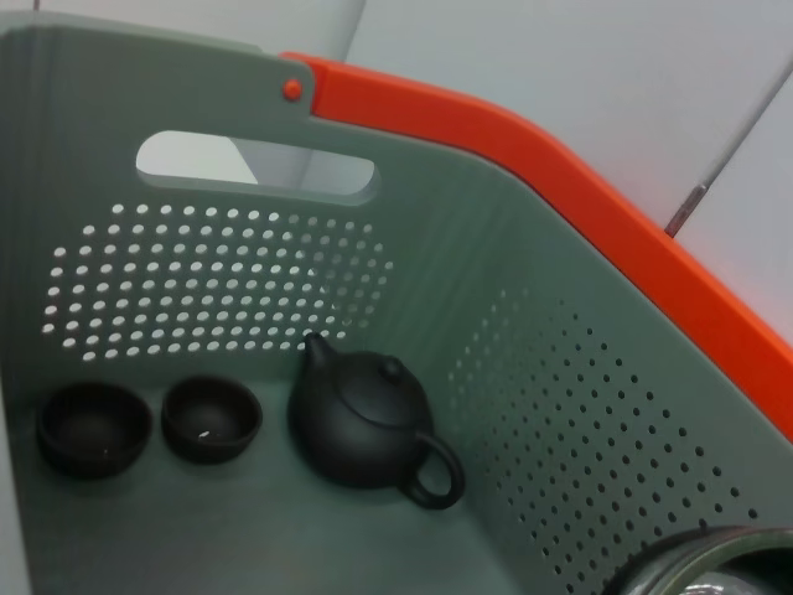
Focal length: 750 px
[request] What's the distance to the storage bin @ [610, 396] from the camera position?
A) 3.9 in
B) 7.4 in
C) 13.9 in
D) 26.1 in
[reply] C) 13.9 in
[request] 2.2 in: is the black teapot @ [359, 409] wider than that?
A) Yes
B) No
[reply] A) Yes
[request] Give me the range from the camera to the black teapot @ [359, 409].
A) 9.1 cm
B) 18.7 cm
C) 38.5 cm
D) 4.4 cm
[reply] C) 38.5 cm
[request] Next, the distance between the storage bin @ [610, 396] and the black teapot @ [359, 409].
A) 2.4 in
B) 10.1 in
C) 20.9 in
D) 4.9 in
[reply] D) 4.9 in
